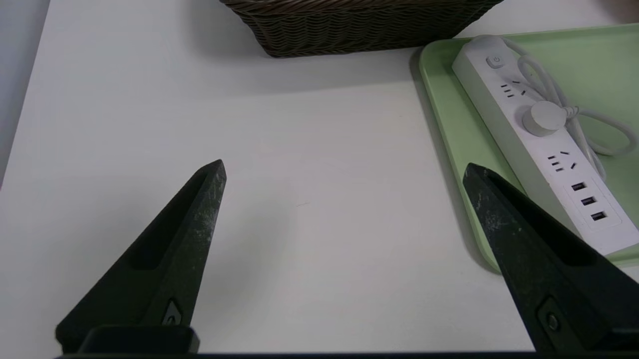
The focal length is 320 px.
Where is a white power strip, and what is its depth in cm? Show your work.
Location: (557, 176)
Opposite edges: (464, 45), (611, 252)
Span in pixels = sqrt((611 - 464)^2 + (252 - 45)^2) = 254 px
True span ≈ 23.2 cm
Distance from the camera = focal length * true span / span in pixels = 320 * 23.2 / 254 = 29.2 cm
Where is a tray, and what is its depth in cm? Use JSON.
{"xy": [589, 56], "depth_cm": 37.8}
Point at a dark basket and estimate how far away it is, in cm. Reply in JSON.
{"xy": [300, 28], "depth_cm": 31.2}
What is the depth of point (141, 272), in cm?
7.3
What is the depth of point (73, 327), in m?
0.061
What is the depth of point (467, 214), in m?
0.299
